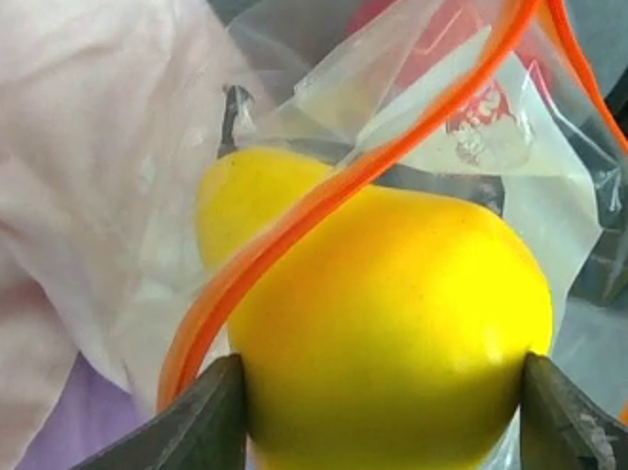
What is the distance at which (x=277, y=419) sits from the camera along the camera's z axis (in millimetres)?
134

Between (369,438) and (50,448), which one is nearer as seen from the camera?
(369,438)

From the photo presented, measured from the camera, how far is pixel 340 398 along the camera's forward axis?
12.8cm

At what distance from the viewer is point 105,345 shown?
201mm

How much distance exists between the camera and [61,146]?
203 millimetres

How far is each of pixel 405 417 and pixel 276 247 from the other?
0.04 m

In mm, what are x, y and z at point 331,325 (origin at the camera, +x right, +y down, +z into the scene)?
(3, 16, 129)

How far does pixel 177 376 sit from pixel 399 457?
4.5 centimetres

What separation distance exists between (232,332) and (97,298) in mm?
59

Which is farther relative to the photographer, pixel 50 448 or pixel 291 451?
pixel 50 448

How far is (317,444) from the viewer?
13.2cm

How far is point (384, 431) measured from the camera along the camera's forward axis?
128 millimetres

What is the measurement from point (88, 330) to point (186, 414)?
92mm

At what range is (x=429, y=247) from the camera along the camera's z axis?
0.13 meters

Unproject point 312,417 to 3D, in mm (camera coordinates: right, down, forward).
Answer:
(0, 32, 130)

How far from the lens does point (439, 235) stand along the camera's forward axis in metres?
0.14

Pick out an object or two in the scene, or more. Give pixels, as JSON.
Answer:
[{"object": "bag", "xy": [547, 152]}]

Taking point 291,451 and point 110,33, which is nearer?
point 291,451
